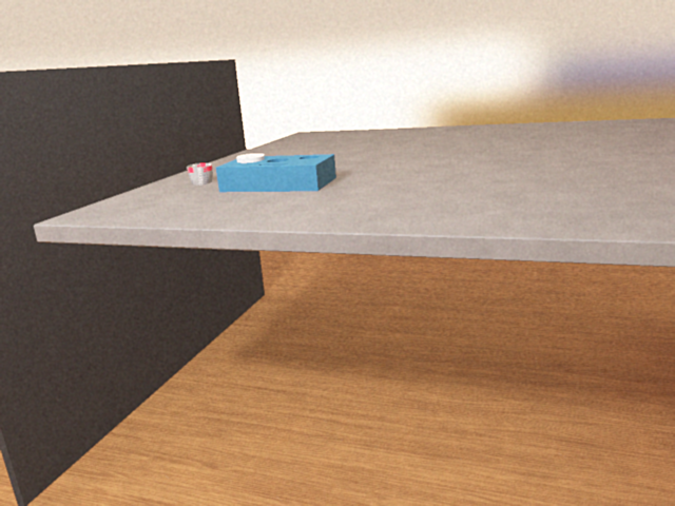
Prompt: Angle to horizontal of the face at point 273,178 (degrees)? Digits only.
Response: 90

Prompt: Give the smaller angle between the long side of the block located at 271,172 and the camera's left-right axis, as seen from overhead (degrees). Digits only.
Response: 17

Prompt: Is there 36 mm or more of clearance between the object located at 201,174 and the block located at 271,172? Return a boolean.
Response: True

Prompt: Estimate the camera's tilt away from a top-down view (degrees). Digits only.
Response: 71

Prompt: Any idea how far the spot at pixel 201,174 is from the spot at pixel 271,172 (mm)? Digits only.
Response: 190

